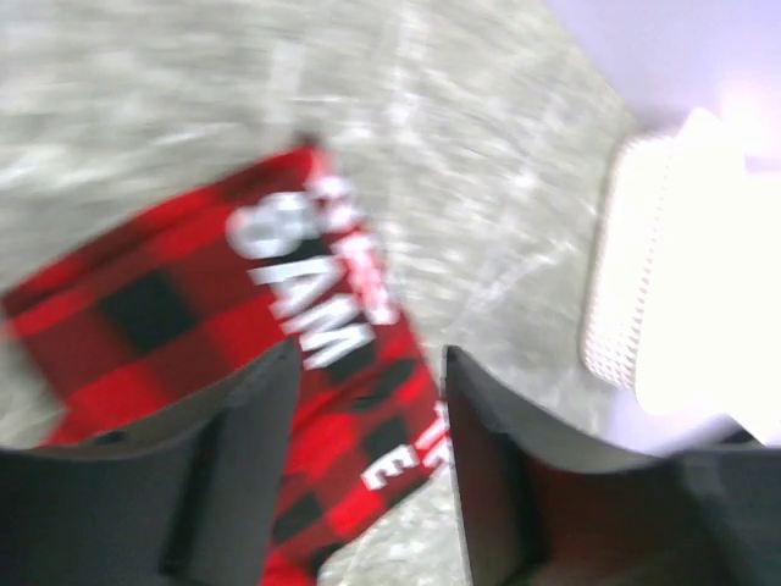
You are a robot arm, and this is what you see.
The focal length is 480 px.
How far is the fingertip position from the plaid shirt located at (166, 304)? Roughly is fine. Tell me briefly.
About 13 centimetres.
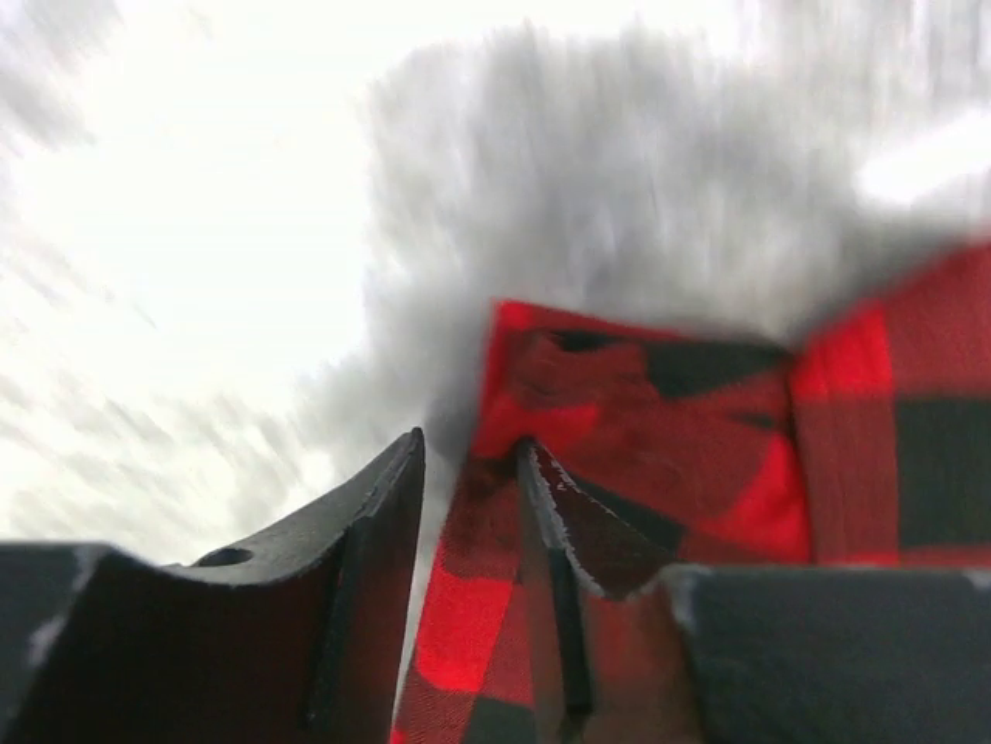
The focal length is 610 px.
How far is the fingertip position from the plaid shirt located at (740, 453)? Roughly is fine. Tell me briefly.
About 7 centimetres.
